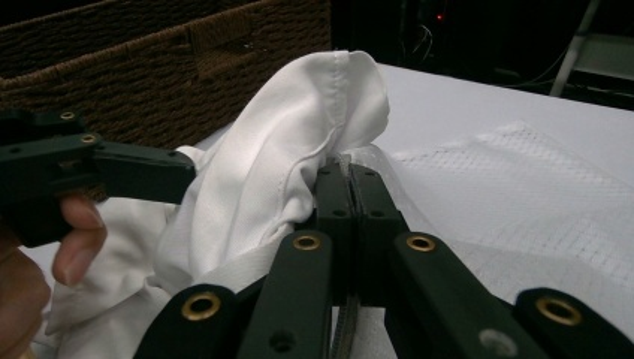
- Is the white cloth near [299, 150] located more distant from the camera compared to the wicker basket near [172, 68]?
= Nope
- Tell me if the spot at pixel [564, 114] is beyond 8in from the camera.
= Yep
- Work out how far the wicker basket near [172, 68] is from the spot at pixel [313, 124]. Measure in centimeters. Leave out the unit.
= 24.9
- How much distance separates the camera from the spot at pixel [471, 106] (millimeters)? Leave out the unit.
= 373
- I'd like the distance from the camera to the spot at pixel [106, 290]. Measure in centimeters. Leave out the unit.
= 19.9
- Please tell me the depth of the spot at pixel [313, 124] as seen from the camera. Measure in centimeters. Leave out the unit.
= 12.2
